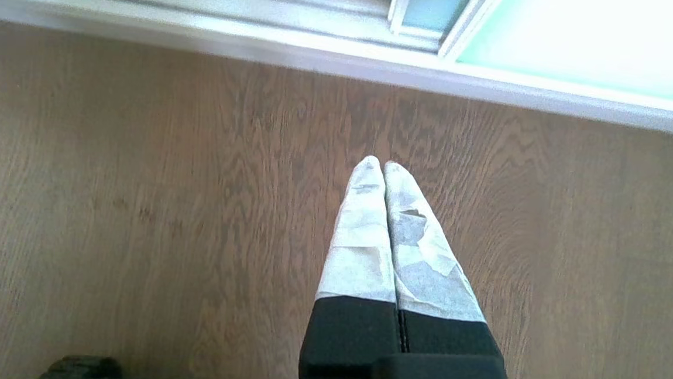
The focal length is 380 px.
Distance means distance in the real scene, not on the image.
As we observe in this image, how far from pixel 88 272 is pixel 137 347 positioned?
13.4 cm

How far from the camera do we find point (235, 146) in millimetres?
584

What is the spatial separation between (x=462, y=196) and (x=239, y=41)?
407mm

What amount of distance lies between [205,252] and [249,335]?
0.142m

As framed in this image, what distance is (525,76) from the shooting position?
51.2 centimetres

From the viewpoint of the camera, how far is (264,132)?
1.924ft

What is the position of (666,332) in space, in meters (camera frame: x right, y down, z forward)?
(0.541, 0.234, 0.591)

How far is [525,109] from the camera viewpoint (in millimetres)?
595

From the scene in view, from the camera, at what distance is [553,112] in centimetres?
59.5

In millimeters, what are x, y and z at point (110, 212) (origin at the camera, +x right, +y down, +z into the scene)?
(-341, 36, 574)

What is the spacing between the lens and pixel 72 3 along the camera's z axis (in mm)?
526

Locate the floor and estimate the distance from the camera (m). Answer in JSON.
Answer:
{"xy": [146, 185], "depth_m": 0.578}

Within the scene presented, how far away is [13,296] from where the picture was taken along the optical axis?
0.563m

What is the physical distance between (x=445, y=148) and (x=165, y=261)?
464 mm

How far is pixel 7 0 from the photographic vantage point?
0.539 m
